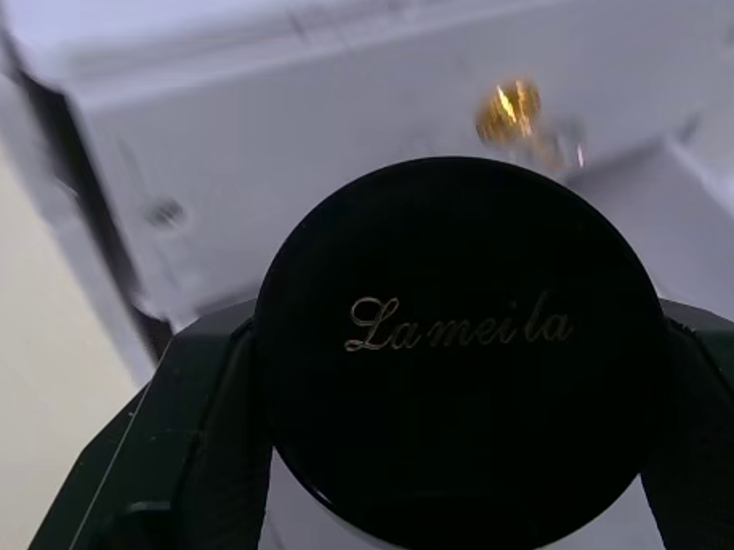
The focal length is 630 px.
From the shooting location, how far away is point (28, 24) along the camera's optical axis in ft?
0.33

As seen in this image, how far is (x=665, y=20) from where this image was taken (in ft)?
0.43

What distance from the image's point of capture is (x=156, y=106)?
0.10 metres

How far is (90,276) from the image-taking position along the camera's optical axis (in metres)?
0.12

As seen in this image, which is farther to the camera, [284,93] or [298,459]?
[284,93]

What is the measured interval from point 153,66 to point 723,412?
88 mm

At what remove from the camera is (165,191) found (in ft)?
0.35

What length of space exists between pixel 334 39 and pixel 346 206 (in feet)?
0.12

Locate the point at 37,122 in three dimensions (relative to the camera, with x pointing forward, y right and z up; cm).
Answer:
(9.3, -4.8, 2.2)

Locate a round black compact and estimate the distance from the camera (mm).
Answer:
[462, 355], 76 mm

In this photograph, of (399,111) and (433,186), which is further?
(399,111)

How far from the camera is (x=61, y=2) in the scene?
0.10m

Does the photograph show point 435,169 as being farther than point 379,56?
No

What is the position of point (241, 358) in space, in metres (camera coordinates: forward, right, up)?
(0.075, -0.015, -0.010)

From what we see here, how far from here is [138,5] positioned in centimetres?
10.4

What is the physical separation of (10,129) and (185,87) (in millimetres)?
26

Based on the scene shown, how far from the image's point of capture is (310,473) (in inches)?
2.95

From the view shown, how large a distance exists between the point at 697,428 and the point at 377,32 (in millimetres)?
75
